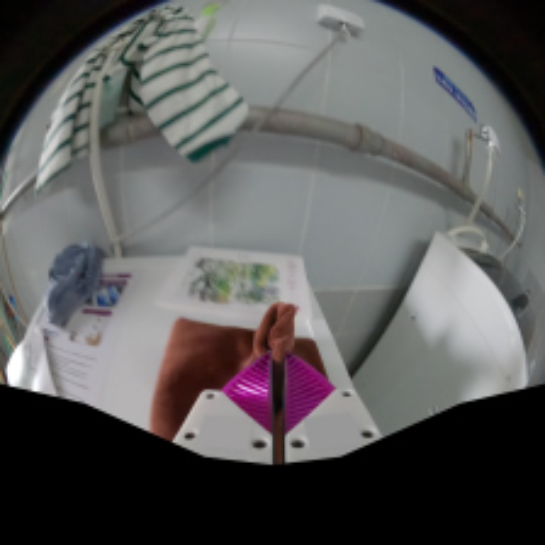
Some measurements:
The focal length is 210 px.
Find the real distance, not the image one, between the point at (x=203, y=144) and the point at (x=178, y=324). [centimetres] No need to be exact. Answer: Estimated: 23 cm.
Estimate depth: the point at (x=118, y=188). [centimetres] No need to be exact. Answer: It's roughly 33 cm from the lens.
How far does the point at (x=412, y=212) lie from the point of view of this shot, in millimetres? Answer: Maybe 470 mm.
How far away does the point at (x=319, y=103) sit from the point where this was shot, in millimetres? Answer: About 305 mm from the camera.
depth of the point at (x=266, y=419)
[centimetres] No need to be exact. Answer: Its depth is about 8 cm.
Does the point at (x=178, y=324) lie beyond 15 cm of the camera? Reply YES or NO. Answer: YES.
